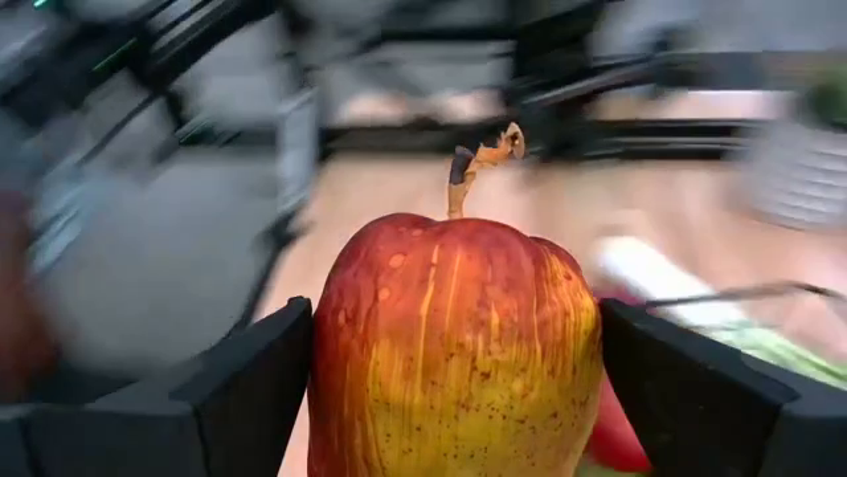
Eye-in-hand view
[request] How far must the arm move sideways so the gripper is aligned with the apple at (x=455, y=351)? Reply in plain English.
[reply] 0.4 cm to the left to line up with the apple at (x=455, y=351).
